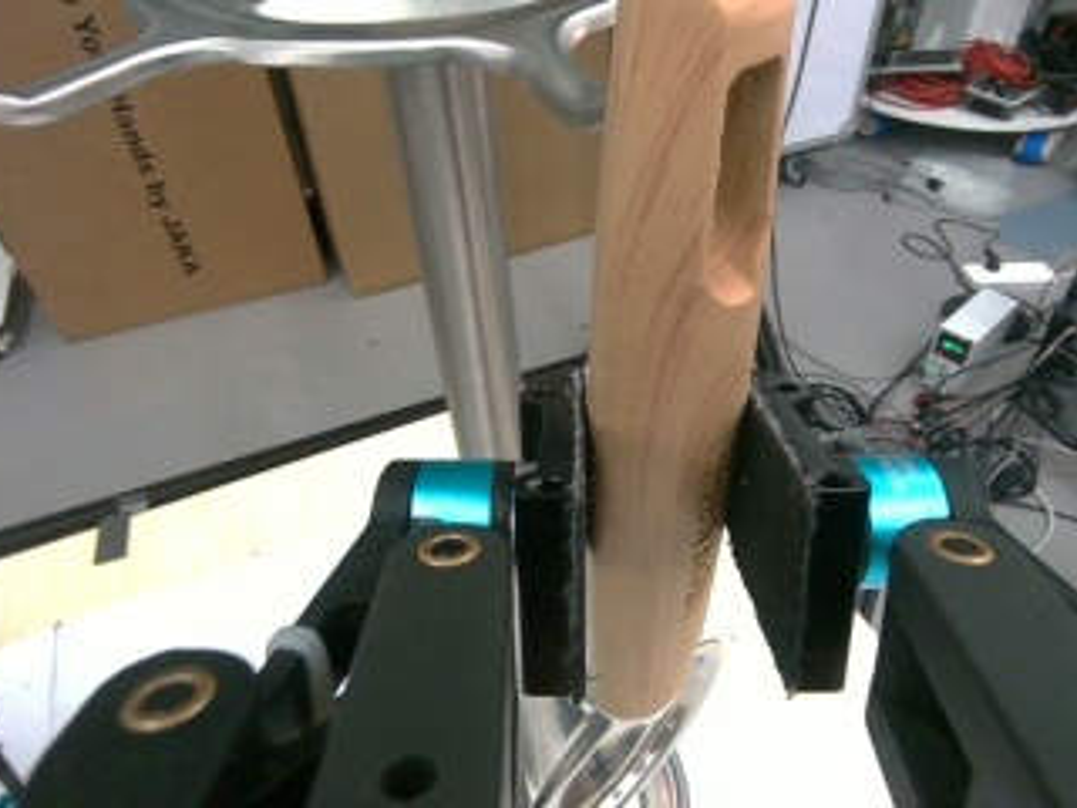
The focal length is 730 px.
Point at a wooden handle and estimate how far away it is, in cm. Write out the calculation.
Pixel: (684, 287)
Edges: (589, 348), (753, 364)
Span in pixels = √((753 − 589)² + (364 − 348)²) = 165 px
Physical span ≈ 2.1 cm
Distance = focal length × physical span ÷ span in pixels = 730 × 2.1 ÷ 165 = 9.3 cm
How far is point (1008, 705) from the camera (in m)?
0.06
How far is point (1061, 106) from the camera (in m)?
2.29
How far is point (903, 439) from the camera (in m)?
1.44
